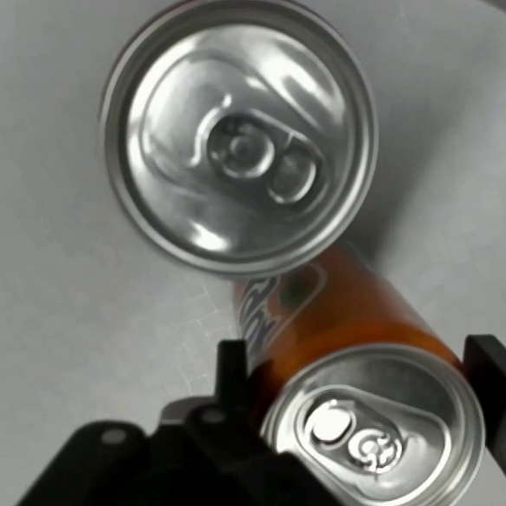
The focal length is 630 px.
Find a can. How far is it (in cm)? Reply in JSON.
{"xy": [241, 131], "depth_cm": 12.2}
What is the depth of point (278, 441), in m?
0.143
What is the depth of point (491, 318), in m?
0.252
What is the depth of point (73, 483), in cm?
10.2
